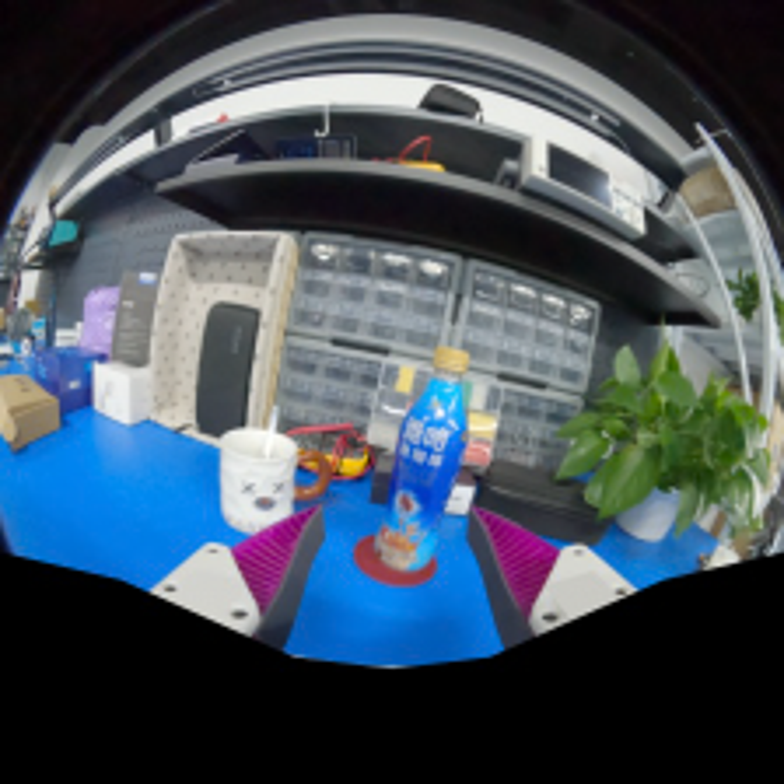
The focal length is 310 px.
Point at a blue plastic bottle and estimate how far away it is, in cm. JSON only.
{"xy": [432, 442], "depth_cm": 23.7}
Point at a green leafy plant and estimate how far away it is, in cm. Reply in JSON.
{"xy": [621, 428], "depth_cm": 37.2}
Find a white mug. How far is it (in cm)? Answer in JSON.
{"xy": [260, 491], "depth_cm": 25.4}
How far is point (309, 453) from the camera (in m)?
0.340
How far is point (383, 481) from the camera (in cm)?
39.2
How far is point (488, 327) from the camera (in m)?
0.494
